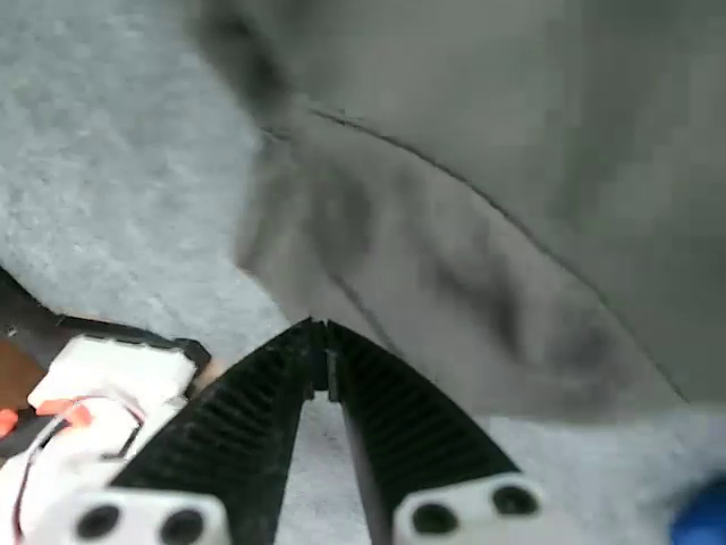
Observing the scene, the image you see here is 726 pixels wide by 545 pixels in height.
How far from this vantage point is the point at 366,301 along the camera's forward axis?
174 mm

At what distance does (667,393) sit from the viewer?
170 millimetres

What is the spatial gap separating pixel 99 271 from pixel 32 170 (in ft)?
0.138

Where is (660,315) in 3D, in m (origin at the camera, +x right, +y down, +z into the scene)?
(0.089, 0.014, 0.152)

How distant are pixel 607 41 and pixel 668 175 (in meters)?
0.037

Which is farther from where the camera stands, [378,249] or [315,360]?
[378,249]

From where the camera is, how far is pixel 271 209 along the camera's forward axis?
159 mm

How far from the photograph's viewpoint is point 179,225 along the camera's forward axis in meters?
0.171

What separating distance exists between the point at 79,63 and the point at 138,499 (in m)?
0.120

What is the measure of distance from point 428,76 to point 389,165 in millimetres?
26

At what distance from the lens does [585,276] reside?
0.149 metres

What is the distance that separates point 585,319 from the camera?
0.520ft

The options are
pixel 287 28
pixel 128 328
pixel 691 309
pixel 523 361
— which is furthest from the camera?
pixel 128 328

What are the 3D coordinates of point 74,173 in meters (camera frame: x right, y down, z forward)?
(-0.091, -0.030, 0.167)

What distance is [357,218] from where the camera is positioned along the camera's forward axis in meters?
0.154

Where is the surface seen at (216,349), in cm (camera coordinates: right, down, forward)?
(-5.6, 3.4, 20.7)

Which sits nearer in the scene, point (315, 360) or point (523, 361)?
point (315, 360)

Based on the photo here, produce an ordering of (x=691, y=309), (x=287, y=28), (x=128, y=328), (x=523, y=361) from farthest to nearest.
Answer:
(x=128, y=328)
(x=523, y=361)
(x=691, y=309)
(x=287, y=28)

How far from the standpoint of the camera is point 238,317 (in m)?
0.193

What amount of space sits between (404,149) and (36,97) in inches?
4.32

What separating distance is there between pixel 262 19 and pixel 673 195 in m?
0.110

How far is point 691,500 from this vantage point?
0.193 metres

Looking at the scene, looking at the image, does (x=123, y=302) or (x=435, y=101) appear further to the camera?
(x=123, y=302)
